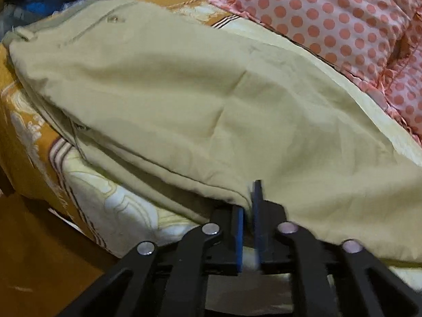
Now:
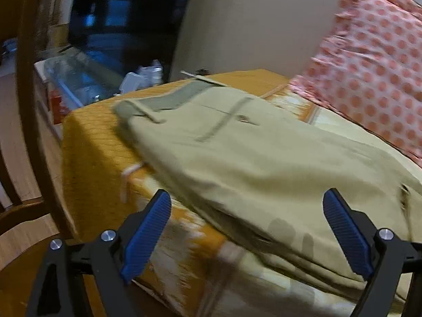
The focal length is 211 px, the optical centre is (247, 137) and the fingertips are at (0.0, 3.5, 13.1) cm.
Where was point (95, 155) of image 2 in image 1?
out of view
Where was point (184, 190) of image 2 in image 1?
[32, 93]
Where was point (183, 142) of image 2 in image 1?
[43, 51]
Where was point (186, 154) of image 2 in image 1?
[39, 60]
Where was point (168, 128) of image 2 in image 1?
[39, 43]
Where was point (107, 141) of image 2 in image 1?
out of view
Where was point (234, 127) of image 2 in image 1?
[100, 28]
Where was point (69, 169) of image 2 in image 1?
out of view
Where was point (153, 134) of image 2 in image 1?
[20, 50]
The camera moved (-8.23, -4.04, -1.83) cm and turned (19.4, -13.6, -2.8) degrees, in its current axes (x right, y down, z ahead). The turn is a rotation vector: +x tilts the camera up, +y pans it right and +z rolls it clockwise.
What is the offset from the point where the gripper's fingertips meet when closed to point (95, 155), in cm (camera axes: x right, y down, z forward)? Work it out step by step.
Match in image 1: out of view, so can't triangulate
Estimated depth ≈ 16.6 cm
Right of the camera ≈ -14.9 cm
Down from the camera ≈ 1.7 cm
Offset = (right, down, depth) - fingertips = (-14.9, 1.7, 16.6) - (0.0, 3.5, 13.1) = (-14.9, -1.8, 3.5) cm
Would closing now pinch that exact spot? no
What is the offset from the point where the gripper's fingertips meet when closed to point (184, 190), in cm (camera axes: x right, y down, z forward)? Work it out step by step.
Match in image 1: (32, 93)
Lens distortion: too large to triangulate
Estimated depth ≈ 14.5 cm
Right of the camera ≈ -4.5 cm
Down from the camera ≈ 3.8 cm
Offset = (right, down, depth) - fingertips = (-4.5, 3.8, 14.5) - (0.0, 3.5, 13.1) = (-4.5, 0.3, 1.4) cm
Would closing now pinch that exact spot? maybe
